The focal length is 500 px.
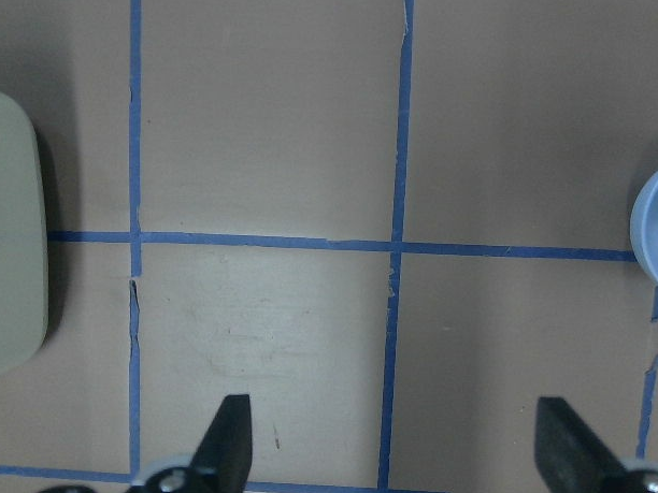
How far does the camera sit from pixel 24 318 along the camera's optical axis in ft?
1.476

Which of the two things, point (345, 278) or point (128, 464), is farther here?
point (128, 464)

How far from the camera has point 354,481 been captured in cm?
48.1

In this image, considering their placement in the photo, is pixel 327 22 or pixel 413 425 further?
pixel 413 425

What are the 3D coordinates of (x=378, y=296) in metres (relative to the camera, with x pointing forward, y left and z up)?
(0.460, -0.046, -0.047)

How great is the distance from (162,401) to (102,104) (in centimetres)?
28.4

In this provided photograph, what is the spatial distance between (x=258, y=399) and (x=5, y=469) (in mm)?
270

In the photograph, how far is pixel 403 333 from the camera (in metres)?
0.462

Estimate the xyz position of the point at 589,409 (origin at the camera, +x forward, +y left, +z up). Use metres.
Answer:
(0.460, -0.243, -0.152)

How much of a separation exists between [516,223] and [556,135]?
8.4cm

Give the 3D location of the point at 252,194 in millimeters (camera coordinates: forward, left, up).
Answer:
(457, 70, 47)

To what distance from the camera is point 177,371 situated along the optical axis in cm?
47.9

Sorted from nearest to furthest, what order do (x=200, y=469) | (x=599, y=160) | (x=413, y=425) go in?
(x=200, y=469) → (x=599, y=160) → (x=413, y=425)

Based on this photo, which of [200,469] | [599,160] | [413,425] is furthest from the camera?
[413,425]

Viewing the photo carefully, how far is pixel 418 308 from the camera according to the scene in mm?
459

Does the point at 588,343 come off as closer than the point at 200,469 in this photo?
No

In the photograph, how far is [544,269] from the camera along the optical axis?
0.449m

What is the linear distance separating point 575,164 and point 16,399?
573 mm

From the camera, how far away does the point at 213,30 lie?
0.444 metres

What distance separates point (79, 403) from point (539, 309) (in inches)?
17.63

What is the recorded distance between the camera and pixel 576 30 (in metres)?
0.426

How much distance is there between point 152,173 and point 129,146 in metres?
0.032

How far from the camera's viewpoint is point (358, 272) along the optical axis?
0.459 metres
